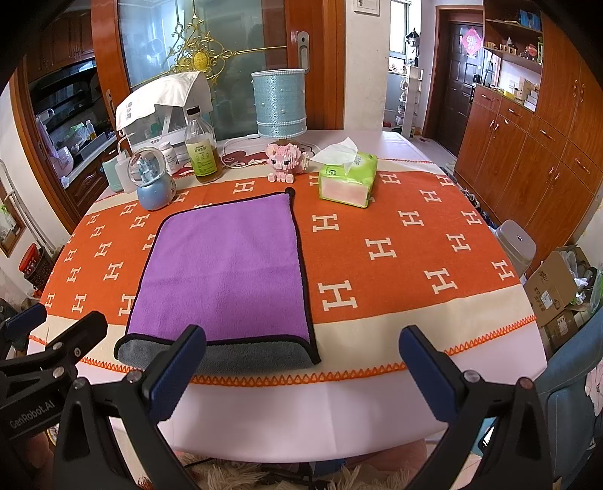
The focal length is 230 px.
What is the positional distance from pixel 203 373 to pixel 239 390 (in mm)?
51

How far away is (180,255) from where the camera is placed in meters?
0.369

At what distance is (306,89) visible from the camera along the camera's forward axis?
25.07 inches

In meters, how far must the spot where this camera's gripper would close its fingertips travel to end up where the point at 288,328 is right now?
0.166

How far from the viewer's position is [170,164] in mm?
567

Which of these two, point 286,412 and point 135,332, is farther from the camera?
point 135,332

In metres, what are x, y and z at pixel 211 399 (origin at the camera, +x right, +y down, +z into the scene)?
(-0.110, 0.171, 0.228)

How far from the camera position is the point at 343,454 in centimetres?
18.5

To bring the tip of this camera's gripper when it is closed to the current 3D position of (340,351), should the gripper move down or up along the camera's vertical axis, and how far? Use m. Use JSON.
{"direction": "down", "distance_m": 0.077}

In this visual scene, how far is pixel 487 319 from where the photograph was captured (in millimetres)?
269

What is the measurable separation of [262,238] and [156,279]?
0.200 m

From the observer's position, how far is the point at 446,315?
0.931ft

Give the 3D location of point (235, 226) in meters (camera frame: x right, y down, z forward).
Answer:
(-0.122, -0.059, 0.407)

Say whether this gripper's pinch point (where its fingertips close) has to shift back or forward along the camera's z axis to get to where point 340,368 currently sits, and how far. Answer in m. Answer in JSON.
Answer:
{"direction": "forward", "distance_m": 0.123}

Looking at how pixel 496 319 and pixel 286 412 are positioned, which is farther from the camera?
pixel 496 319

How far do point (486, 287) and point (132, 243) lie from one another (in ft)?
2.315

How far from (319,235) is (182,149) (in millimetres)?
571

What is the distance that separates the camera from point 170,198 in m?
0.475

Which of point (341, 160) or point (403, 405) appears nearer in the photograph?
point (403, 405)

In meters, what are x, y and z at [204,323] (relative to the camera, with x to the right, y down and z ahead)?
(-0.134, 0.089, 0.289)

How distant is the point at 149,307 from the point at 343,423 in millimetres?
324

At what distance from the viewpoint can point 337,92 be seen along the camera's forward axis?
64.3 cm

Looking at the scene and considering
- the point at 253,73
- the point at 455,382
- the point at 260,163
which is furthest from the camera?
the point at 260,163

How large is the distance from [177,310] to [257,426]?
200mm

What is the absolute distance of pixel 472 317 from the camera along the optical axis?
27.6 cm

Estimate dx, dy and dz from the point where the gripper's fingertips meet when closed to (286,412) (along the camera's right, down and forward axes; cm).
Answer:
(-1.9, 13.8, 9.2)

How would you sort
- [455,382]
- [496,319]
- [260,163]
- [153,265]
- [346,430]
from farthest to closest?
[260,163], [153,265], [496,319], [346,430], [455,382]
